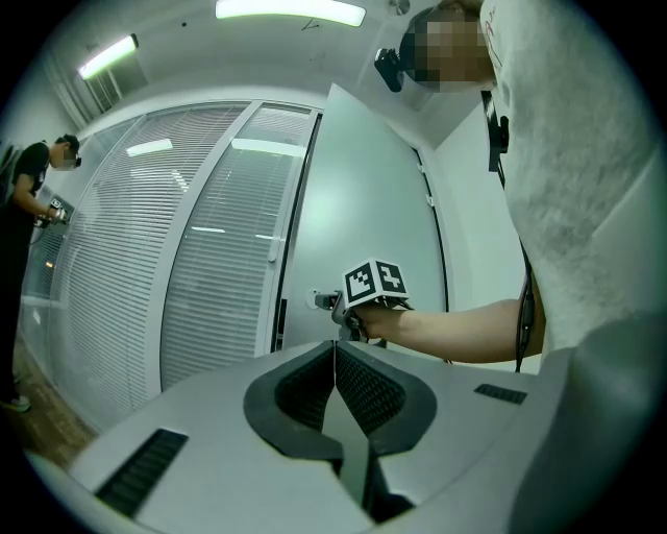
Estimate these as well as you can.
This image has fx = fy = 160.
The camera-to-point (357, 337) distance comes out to 25 cm.
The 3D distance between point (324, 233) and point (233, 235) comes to 37 cm.
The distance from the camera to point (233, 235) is 55 cm.
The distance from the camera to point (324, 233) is 65 cm.
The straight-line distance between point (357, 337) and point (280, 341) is 38 cm.
